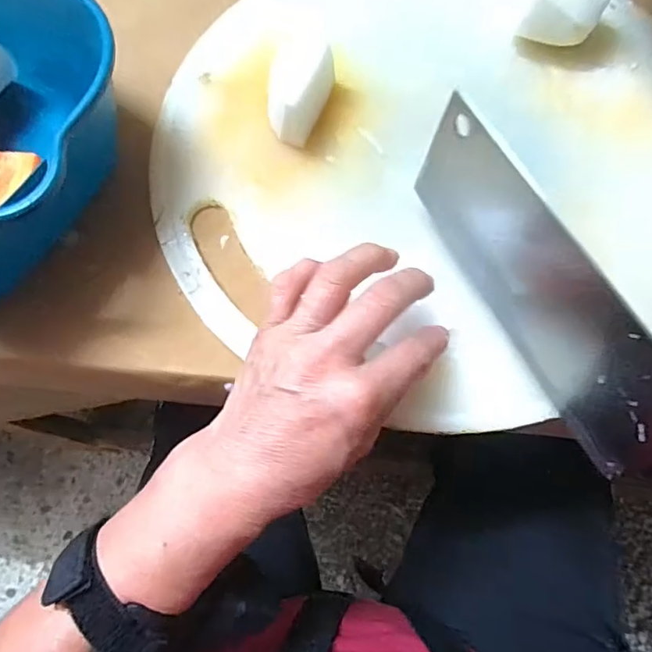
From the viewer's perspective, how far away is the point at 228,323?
29.3cm

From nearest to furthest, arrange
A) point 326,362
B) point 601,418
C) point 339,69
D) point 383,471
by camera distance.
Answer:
point 326,362 < point 601,418 < point 339,69 < point 383,471

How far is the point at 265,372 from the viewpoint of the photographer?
0.741 feet

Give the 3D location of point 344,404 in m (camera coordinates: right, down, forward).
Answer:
(0.007, 0.032, 0.208)

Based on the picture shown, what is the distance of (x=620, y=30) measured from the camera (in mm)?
358

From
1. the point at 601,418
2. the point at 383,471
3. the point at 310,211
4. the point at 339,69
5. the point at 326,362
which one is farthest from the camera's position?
the point at 383,471

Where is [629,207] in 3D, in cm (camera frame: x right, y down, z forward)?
(17.9, -6.9, 31.7)

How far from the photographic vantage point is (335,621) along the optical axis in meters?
0.33

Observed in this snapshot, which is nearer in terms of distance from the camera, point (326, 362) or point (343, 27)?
point (326, 362)

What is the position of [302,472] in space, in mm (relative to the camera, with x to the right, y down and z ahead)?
(-11, 63, 218)

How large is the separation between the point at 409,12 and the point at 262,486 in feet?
1.11

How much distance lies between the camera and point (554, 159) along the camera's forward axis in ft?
1.07

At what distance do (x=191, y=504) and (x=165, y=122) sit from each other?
24.6 centimetres

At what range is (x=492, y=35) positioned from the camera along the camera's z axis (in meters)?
0.36

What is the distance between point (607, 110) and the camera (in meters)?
0.34

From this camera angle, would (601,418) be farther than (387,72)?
No

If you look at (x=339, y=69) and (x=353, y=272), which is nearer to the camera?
(x=353, y=272)

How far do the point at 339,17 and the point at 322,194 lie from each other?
142 mm

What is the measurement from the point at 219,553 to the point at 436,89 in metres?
0.30

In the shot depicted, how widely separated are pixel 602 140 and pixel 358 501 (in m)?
0.76

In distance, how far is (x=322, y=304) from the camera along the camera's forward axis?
22.5 cm

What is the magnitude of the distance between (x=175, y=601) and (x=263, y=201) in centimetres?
22.5

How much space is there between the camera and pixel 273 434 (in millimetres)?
216
